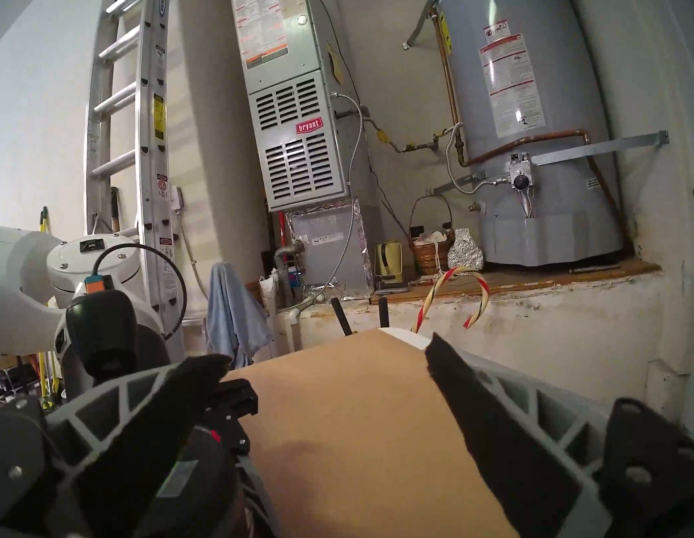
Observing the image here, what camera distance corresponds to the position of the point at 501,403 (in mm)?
75

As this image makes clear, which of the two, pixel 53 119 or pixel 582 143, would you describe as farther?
pixel 53 119

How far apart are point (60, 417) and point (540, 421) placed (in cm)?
11.4

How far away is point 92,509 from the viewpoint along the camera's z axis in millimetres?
48

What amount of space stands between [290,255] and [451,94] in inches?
42.26

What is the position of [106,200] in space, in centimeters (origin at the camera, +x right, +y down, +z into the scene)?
(-109.0, -31.9, 131.1)

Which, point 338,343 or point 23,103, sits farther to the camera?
point 23,103

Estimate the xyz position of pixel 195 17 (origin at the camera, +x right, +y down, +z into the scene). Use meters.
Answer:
(-0.743, -1.265, 1.389)

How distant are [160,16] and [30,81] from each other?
4.711 feet

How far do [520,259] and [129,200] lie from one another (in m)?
1.85

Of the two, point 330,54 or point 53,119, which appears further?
point 53,119

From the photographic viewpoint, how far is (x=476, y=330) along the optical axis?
1182 mm

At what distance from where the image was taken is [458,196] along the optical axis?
163.3 centimetres

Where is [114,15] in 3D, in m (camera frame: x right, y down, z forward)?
(-1.192, -1.333, 1.314)

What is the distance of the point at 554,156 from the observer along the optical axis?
114.2 cm

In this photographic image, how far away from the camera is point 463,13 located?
1253 mm

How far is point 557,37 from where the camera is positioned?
1118 millimetres

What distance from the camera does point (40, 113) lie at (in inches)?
64.98

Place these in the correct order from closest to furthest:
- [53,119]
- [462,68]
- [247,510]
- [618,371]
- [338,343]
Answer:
[247,510], [338,343], [618,371], [462,68], [53,119]

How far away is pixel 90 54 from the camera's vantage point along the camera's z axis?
147.0 cm

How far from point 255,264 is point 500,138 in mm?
1273

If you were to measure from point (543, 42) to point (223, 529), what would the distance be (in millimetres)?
1639

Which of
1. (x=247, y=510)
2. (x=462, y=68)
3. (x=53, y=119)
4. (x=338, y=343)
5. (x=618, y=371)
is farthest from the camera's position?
(x=53, y=119)
